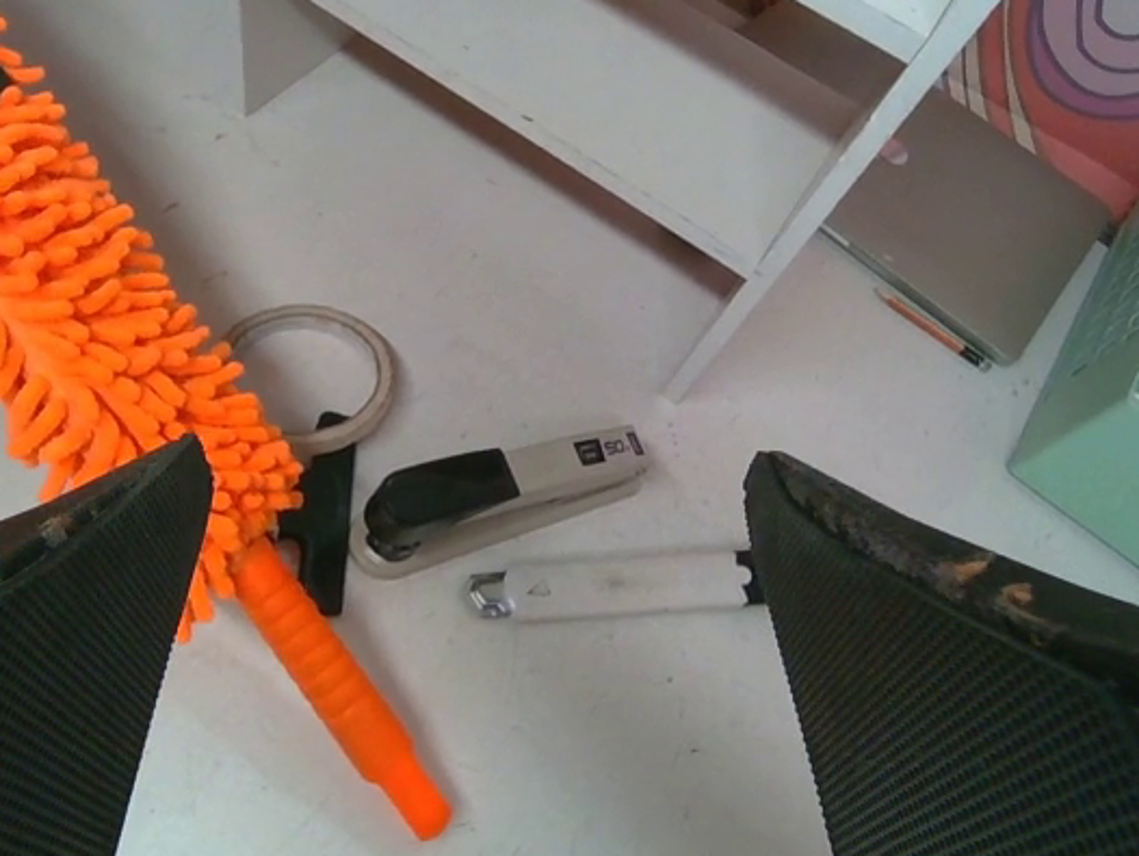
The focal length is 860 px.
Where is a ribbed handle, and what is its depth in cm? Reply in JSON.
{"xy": [299, 636], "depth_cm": 33.9}
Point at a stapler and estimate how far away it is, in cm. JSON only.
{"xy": [442, 508], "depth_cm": 37.1}
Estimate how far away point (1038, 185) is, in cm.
63.9
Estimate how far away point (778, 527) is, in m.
0.123
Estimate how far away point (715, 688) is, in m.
0.409
